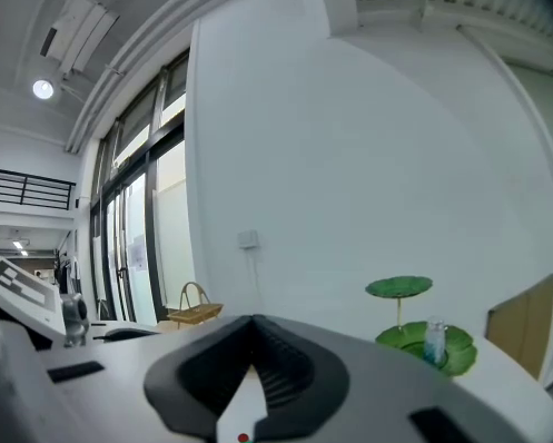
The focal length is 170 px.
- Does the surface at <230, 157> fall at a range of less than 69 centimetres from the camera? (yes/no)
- No.
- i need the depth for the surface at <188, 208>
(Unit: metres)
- 0.924 metres or so.
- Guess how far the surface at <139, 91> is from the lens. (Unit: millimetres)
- I'd say 2234 millimetres.
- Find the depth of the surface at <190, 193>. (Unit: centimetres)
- Approximately 93.4 centimetres.
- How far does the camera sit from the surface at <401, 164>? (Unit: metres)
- 0.624 metres from the camera.
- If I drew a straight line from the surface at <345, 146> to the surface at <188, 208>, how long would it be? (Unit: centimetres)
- 89.7 centimetres or so.
